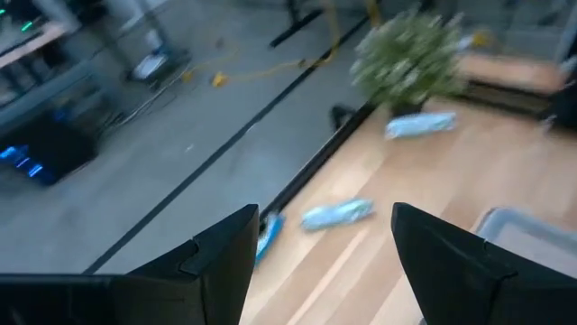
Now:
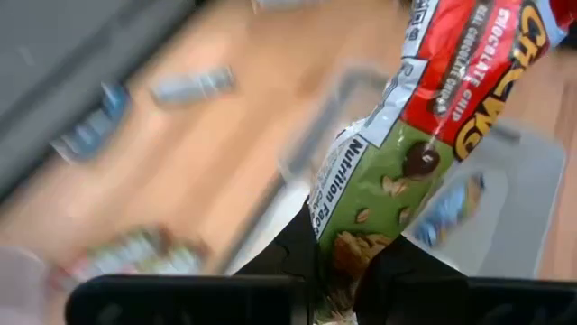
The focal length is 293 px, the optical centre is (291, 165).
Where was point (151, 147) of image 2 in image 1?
[302, 272]
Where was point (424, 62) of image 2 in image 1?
moved
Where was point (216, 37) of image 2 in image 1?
[356, 168]
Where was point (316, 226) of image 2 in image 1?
moved
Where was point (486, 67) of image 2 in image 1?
out of view
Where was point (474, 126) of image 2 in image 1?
moved
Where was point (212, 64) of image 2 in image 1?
[353, 195]
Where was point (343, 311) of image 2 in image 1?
moved
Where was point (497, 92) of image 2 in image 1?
moved
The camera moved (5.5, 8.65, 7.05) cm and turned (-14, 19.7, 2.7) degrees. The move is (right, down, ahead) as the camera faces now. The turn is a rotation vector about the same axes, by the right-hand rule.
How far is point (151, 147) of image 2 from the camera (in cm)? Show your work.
Same point in image 1: (302, 272)
Lens distortion: small
Without the rotation = (302, 272) rotated by (14, -19.7, -2.7) degrees = (204, 200)
Disparity in x = 204 - 151 = 53 px
Pixels from centre = 204 - 291 = -87 px
Depth = (focal length * move right - pixels from centre * move ahead) / disparity = (293 * 5.5 - (-87) * 7.05) / 53 = (1611.5 - (-613.35)) / 53 = 2224.85 / 53 = 42.0 cm
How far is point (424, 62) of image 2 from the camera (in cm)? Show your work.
Same point in image 1: it moved, so can't triangulate
Estimated depth ~ 6.0 cm
